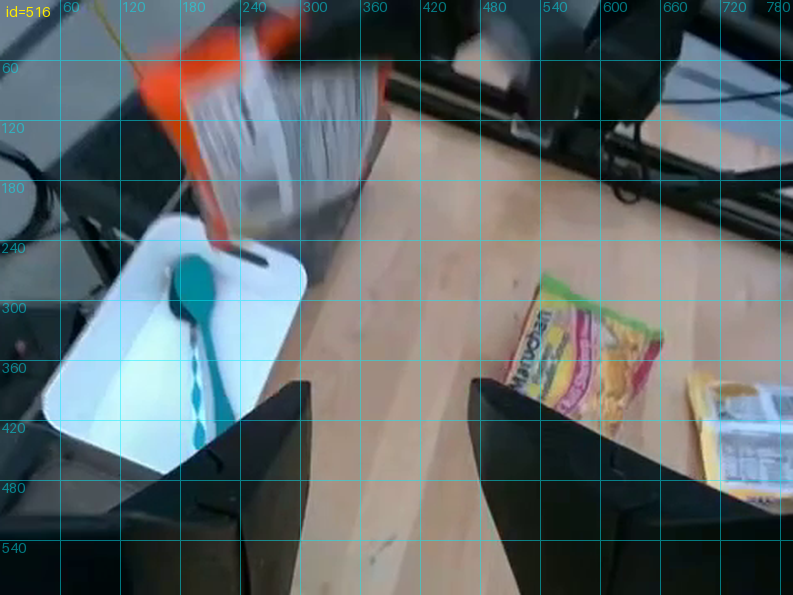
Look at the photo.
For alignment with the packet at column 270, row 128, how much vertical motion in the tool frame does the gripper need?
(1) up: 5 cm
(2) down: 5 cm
(1)
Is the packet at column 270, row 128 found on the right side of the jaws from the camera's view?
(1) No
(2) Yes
(1)
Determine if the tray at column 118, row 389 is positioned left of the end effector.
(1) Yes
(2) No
(1)
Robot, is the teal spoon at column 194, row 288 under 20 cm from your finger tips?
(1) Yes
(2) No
(2)
